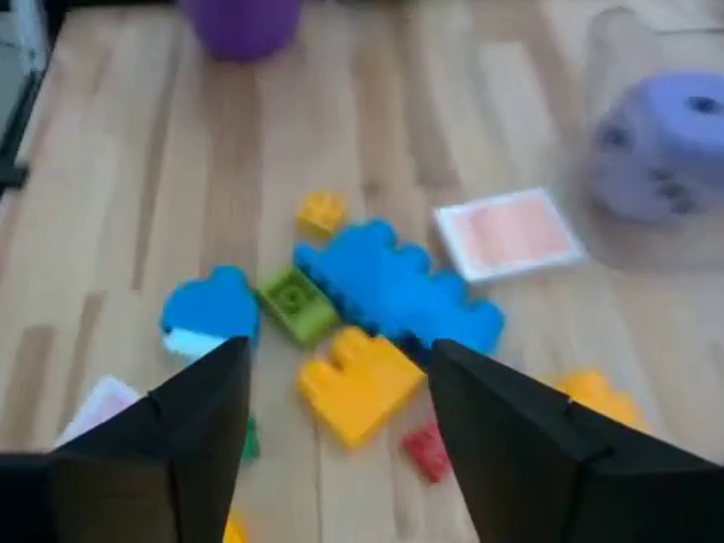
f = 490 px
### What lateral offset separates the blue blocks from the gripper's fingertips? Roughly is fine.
Right 56 millimeters.

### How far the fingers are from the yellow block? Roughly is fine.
Approx. 202 millimeters.

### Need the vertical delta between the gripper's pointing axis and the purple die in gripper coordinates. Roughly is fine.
Up 23 millimeters.

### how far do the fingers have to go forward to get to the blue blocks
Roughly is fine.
Approx. 214 millimeters.

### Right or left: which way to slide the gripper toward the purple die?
Right.

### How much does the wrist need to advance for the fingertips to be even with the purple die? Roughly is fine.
Approx. 230 millimeters.

